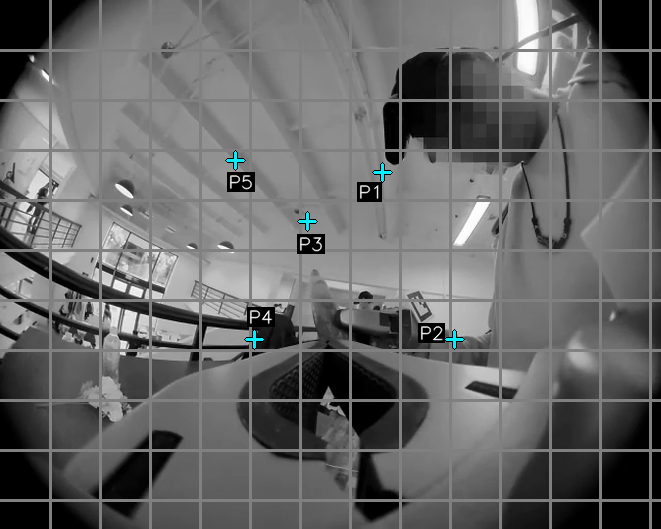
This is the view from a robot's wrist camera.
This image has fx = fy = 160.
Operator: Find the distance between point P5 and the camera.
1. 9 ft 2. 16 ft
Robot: 1.
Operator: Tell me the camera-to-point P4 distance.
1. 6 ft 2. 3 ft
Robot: 2.
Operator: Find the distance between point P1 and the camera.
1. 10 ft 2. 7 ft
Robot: 2.
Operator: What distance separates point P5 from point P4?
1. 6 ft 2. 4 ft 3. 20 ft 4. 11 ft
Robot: 4.
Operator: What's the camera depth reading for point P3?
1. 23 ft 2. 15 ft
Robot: 2.
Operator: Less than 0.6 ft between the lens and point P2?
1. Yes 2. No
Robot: 2.
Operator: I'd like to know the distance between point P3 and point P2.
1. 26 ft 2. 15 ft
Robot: 2.
